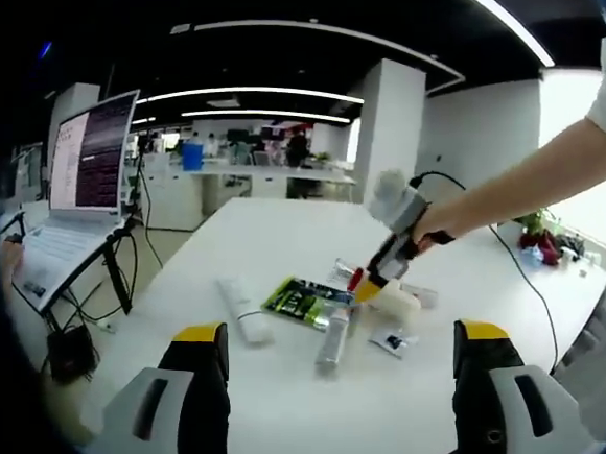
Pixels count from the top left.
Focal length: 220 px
For the spot at pixel (217, 88) versus the spot at pixel (167, 180), the deeper object is the spot at pixel (217, 88).
With the spot at pixel (422, 372) set to zero depth, the spot at pixel (445, 259) sits at 1.2 ft.
Looking through the camera, the spot at pixel (247, 110) is about 16.0 ft away.
Judging by eye, the spot at pixel (234, 172) is 8.2 ft from the camera.
